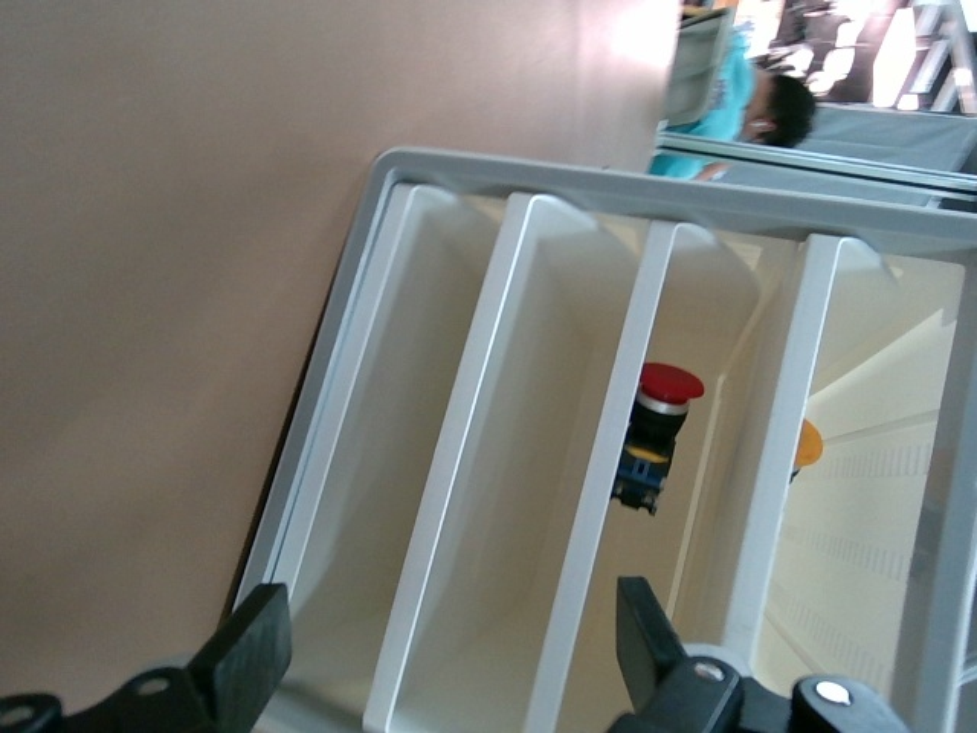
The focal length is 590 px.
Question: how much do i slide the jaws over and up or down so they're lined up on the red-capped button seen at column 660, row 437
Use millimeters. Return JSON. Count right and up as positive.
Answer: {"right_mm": 99, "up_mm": 14}

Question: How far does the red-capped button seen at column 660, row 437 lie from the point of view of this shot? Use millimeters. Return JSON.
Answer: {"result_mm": 316}

